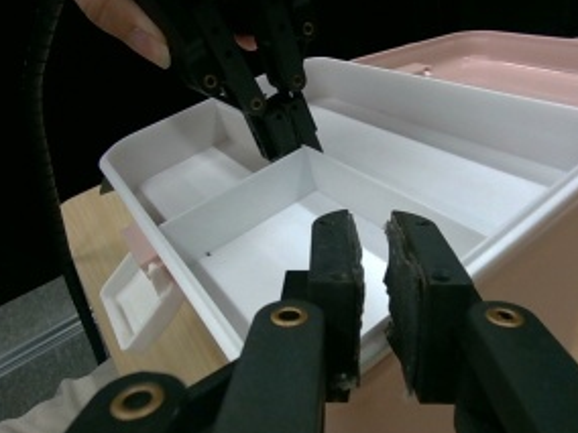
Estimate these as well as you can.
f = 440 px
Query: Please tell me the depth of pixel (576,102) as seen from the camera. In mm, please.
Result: 267
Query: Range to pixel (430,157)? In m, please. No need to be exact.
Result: 0.21
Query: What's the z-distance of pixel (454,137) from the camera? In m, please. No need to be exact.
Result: 0.21
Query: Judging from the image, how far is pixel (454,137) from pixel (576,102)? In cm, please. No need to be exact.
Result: 12
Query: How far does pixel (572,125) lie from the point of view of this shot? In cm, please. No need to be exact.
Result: 16
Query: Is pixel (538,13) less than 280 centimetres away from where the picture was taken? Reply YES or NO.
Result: YES
